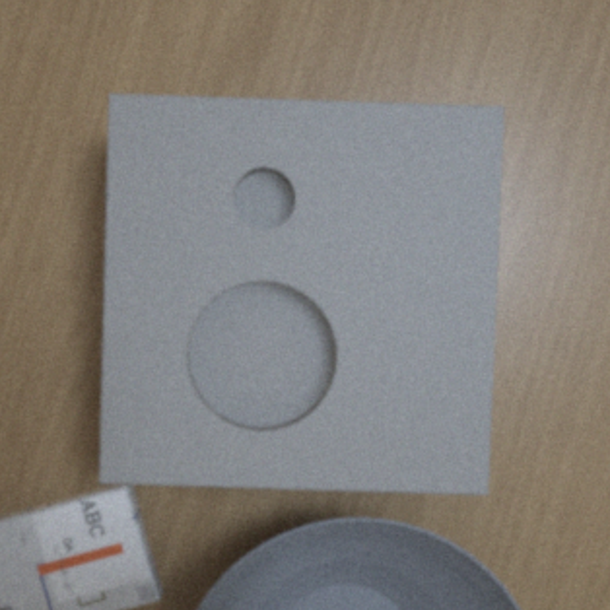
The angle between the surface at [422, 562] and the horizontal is 43 deg.
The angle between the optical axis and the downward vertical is 5 deg.
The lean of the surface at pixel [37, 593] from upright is 90 deg.
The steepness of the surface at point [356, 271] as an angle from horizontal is 0 deg.
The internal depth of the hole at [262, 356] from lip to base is 0.6 cm.
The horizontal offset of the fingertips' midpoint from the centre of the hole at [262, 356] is 4.4 cm.
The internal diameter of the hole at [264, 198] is 1.8 cm.
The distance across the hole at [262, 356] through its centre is 4.3 cm.
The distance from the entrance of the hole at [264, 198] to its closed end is 0.6 cm.
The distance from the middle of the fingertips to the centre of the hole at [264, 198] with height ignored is 8.2 cm.
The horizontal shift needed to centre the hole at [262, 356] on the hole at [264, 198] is 4.4 cm.
